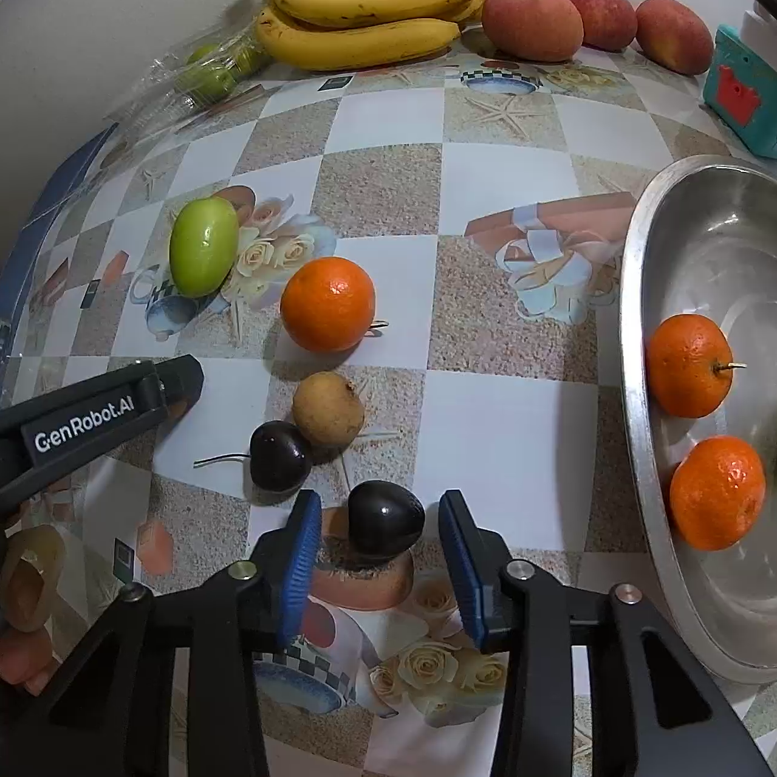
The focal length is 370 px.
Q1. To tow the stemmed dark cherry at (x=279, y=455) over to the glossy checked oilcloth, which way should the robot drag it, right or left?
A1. right

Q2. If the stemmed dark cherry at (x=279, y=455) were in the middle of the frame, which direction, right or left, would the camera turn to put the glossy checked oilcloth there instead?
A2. right

